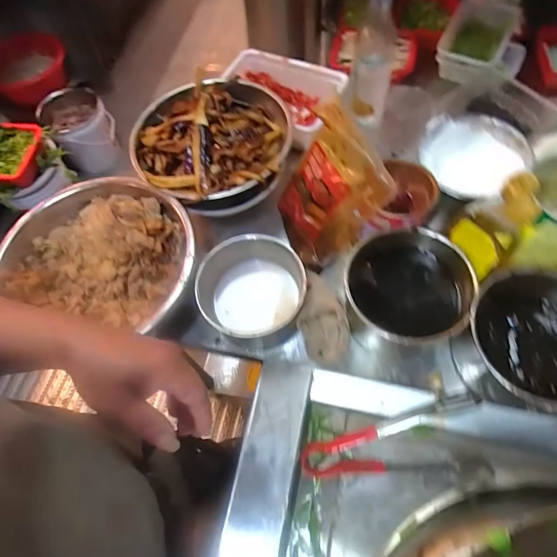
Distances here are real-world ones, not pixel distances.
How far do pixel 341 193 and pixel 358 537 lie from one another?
42.4 centimetres

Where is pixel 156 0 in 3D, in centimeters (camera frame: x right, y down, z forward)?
(-55.4, -126.0, 173.3)

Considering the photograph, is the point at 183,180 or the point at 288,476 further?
the point at 183,180

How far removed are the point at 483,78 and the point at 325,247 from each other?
1.394 feet

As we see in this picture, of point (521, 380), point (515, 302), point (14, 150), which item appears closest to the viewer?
point (521, 380)

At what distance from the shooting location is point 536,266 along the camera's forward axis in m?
0.437

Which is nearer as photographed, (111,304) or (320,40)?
(111,304)

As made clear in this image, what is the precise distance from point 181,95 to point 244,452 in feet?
1.802

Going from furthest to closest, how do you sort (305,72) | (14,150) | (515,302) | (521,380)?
1. (14,150)
2. (305,72)
3. (515,302)
4. (521,380)

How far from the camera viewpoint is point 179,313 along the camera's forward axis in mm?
547

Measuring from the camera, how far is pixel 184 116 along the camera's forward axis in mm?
583

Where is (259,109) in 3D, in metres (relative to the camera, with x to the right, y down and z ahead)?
(-0.031, -0.278, 0.630)

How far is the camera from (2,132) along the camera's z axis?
121.3cm

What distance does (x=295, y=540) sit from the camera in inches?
18.50

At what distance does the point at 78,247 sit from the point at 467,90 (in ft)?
2.188

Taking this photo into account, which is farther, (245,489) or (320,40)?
(320,40)

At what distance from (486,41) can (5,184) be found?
1.709 meters

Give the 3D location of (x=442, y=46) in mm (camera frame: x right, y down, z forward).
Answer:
(599, -846, 1399)

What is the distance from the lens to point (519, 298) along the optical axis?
1.640 feet

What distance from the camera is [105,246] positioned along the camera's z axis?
1.753 feet

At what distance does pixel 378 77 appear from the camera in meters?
0.605

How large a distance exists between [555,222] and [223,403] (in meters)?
1.049

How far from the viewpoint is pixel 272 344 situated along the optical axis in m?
0.540
